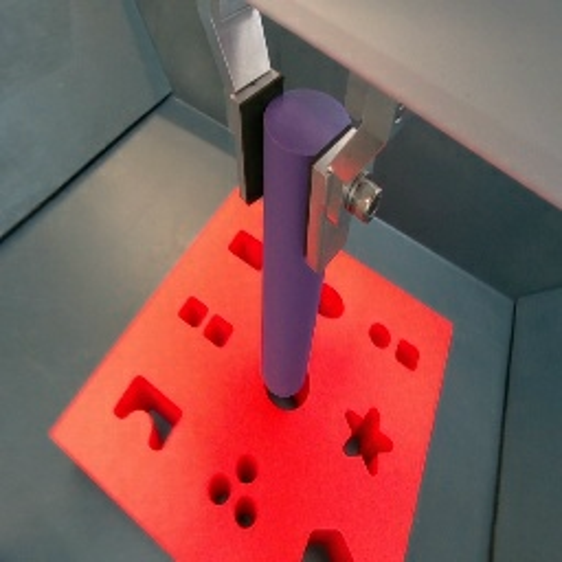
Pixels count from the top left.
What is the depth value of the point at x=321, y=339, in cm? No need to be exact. 28 cm
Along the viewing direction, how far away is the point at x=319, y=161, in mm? 112 mm
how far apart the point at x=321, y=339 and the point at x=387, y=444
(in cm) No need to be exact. 8 cm
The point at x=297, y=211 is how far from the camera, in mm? 131 mm
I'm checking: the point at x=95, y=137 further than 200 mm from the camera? Yes
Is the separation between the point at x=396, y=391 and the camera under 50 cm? Yes
